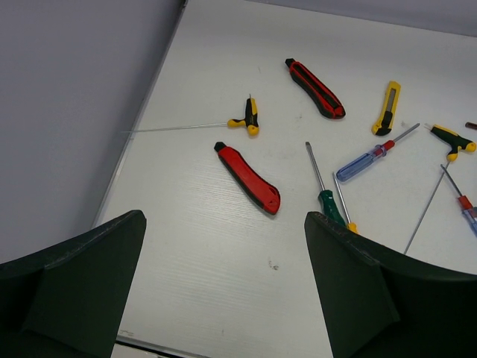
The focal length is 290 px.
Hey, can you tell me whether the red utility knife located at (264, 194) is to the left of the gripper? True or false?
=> False.
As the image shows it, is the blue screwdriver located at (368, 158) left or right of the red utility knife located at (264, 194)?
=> Right.
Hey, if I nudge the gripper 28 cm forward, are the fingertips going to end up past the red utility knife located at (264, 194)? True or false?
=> True.
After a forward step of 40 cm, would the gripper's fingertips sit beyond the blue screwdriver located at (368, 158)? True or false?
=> True.
